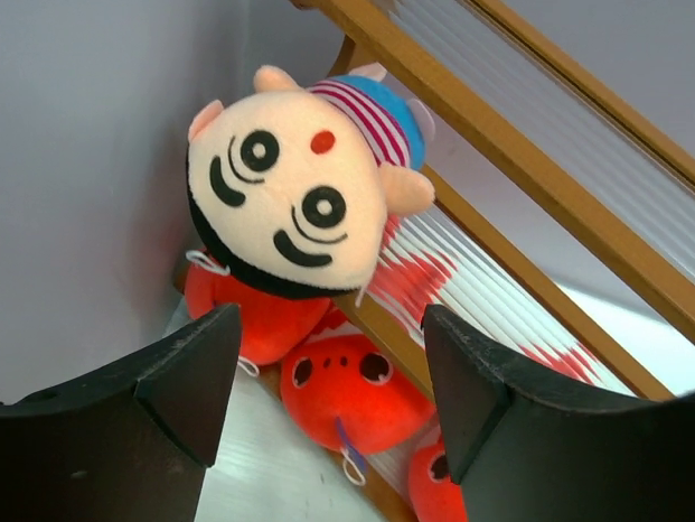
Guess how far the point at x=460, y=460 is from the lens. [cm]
10.6 centimetres
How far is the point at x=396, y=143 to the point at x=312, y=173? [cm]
8.1 centimetres
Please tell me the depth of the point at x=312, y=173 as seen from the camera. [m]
0.215 metres
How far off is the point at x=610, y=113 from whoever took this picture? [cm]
23.0 centimetres
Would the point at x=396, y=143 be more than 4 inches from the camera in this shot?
Yes
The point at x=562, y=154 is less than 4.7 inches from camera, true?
No
